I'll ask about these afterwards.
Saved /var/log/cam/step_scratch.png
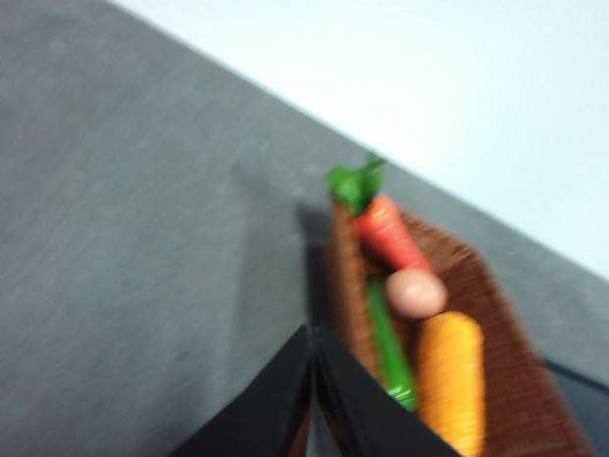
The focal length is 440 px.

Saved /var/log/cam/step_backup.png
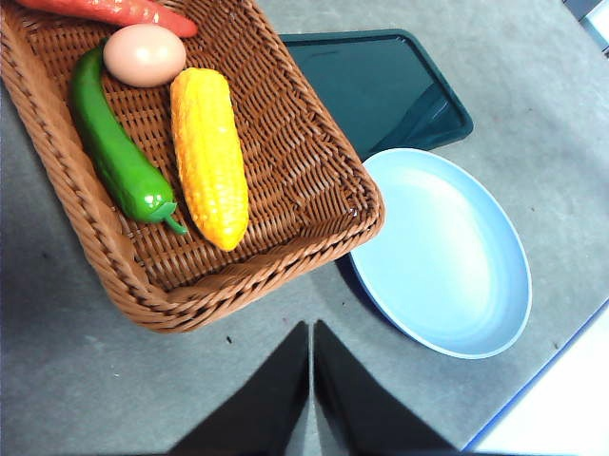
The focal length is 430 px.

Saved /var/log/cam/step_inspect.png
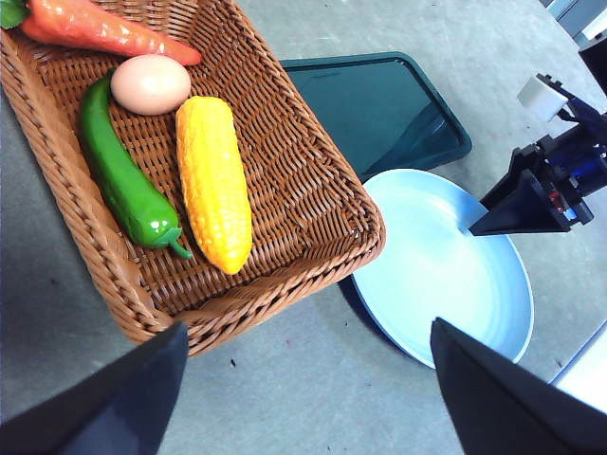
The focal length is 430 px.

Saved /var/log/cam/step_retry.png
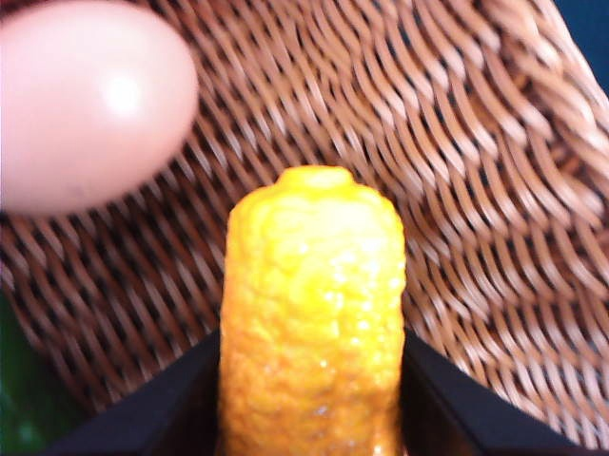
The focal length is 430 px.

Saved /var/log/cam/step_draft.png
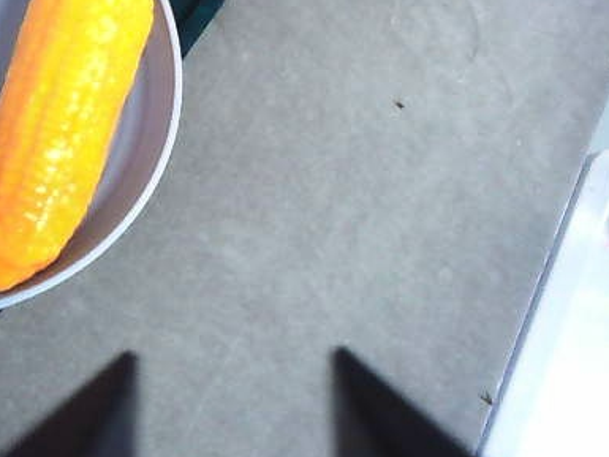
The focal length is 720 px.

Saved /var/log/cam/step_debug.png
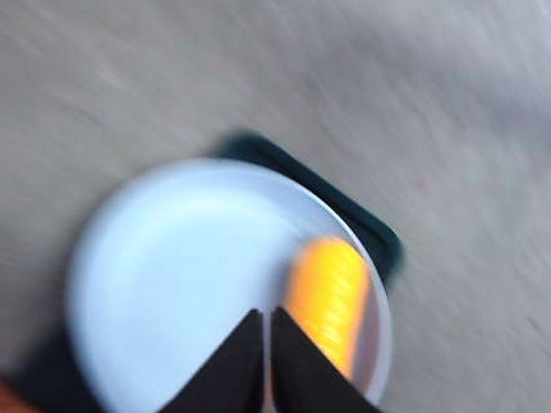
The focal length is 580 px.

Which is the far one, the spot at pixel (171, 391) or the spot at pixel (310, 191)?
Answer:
spot at pixel (310, 191)
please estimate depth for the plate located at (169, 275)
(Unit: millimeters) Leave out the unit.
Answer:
396
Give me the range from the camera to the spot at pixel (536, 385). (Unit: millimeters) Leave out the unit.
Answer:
433
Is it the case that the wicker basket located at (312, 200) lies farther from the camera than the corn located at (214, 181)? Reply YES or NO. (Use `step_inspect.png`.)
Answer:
YES
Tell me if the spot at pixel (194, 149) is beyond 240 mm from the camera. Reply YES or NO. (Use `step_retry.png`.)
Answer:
NO
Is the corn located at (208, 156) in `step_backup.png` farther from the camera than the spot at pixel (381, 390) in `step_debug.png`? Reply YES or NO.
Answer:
NO
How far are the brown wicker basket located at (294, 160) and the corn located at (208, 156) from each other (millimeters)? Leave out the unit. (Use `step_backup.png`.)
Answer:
82
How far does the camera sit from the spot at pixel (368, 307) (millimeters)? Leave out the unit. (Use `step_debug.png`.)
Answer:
398
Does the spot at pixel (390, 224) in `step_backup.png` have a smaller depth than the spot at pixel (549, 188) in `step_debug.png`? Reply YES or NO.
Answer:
YES
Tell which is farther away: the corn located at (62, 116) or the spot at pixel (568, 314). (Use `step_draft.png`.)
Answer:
spot at pixel (568, 314)
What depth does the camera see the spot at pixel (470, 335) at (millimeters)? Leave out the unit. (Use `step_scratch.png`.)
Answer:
355
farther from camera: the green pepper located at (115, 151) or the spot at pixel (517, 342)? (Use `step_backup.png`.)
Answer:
spot at pixel (517, 342)
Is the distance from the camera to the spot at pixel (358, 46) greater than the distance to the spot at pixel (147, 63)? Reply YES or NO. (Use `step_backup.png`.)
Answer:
YES
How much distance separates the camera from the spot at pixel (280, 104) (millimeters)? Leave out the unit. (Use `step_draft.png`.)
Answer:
357
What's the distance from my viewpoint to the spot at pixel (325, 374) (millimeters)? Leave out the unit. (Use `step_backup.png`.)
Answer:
93
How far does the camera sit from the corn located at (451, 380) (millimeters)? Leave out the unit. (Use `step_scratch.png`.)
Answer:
313
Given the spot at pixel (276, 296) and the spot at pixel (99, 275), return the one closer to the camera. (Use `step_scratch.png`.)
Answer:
spot at pixel (99, 275)
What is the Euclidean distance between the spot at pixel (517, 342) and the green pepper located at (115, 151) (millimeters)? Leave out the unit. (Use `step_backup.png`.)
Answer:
374
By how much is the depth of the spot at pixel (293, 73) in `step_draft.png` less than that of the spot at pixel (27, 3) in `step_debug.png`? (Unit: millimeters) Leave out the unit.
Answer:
109
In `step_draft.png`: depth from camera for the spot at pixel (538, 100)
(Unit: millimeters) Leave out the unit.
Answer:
451
